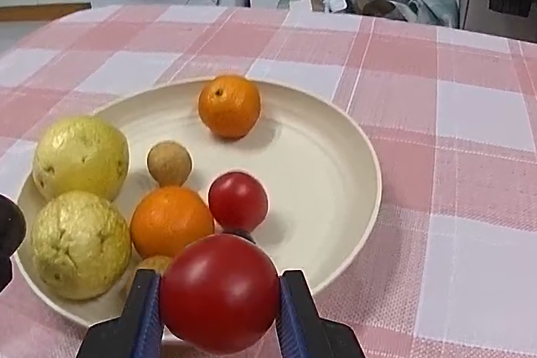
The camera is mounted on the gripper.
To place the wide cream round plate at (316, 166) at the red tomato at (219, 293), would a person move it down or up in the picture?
Down
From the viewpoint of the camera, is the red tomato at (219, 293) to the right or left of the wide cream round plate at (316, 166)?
Left
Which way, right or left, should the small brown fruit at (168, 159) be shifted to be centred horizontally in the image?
Right
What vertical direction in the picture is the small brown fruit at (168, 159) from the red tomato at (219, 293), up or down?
Up
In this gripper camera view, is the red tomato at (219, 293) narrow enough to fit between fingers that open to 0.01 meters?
No
